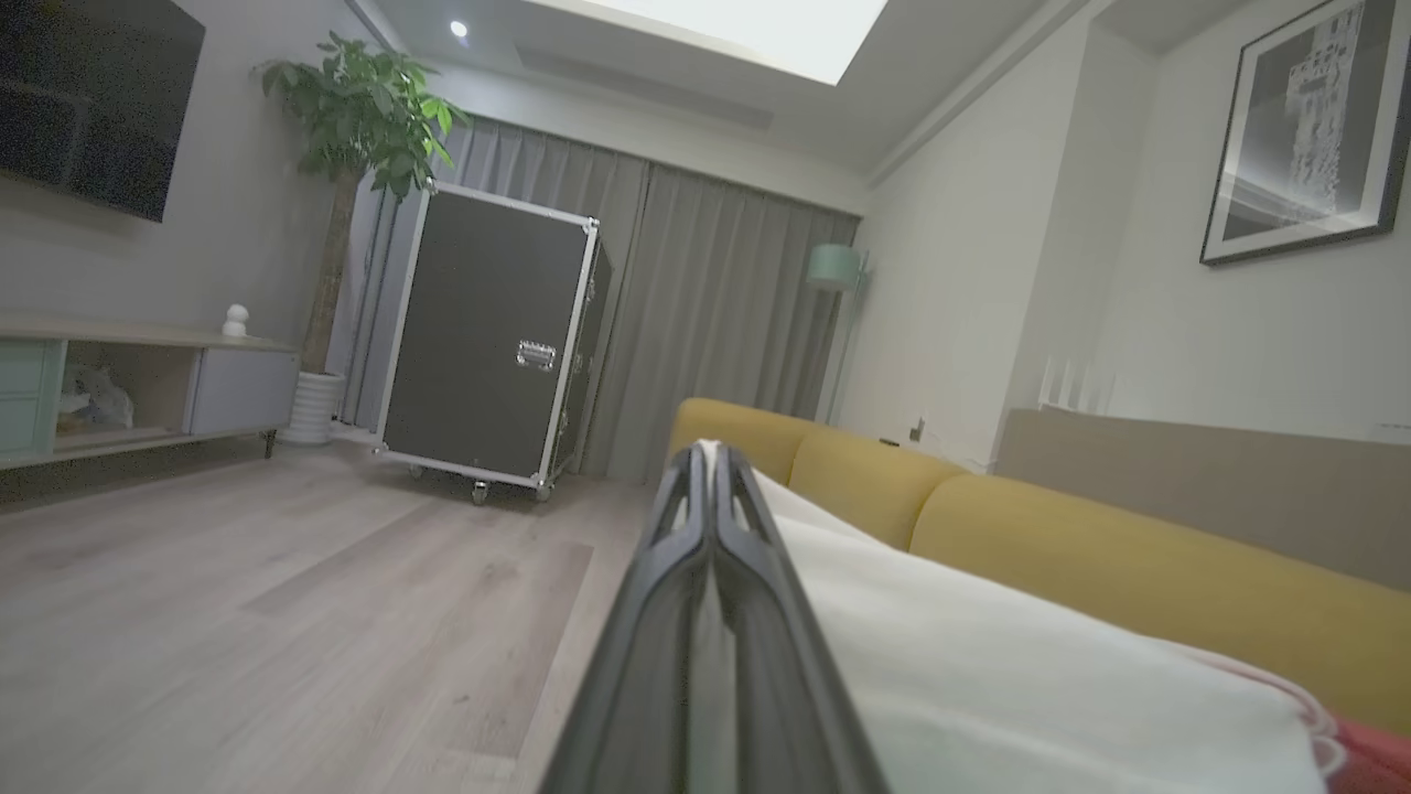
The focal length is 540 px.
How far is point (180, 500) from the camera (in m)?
1.640
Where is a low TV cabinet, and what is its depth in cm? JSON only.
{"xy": [132, 376], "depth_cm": 174.7}
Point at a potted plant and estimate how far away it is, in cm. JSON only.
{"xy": [364, 111], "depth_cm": 233.7}
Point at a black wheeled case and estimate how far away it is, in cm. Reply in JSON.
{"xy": [484, 341], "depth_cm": 224.4}
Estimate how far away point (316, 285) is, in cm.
280.7
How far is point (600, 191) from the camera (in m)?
3.343
